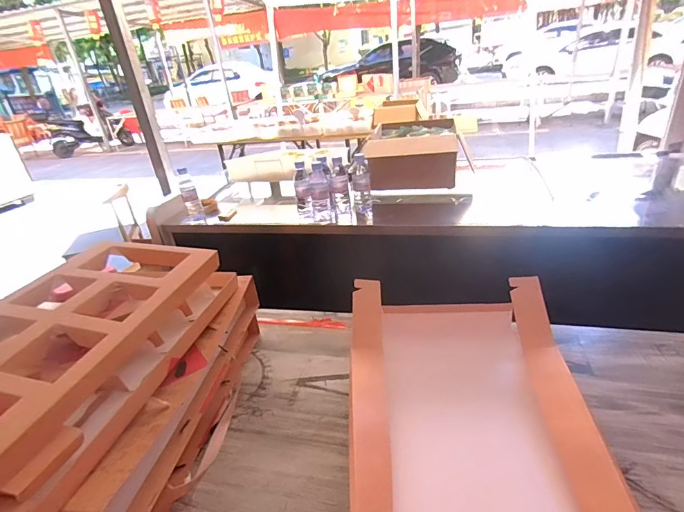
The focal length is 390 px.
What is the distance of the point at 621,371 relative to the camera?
0.686 meters

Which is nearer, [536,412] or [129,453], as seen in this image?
[129,453]

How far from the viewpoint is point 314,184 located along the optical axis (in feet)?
4.005

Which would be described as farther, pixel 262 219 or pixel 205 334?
pixel 262 219

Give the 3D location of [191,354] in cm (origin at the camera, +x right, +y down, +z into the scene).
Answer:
(-25.1, 16.5, 65.1)

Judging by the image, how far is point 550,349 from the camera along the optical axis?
694mm

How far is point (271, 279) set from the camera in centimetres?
186.2

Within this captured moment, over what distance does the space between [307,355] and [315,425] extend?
180 millimetres

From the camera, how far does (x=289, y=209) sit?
1.377 meters

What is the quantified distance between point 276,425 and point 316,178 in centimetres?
77.0

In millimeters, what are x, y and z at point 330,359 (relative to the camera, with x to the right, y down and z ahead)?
(-23, 208, 785)

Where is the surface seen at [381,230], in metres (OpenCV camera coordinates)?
(0.127, -0.081, 1.244)

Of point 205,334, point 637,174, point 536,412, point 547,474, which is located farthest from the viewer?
point 637,174

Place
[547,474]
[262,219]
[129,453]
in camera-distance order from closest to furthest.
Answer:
[129,453] < [547,474] < [262,219]

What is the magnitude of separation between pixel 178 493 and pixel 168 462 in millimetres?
67

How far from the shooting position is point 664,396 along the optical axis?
632 millimetres

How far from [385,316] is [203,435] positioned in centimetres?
38.8

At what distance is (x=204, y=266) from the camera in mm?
686

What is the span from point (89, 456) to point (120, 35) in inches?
100.57

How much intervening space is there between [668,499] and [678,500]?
0.035 feet

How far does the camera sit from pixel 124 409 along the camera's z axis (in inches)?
20.04

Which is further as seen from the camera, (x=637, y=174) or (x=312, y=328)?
(x=637, y=174)

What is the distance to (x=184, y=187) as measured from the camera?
4.398 feet
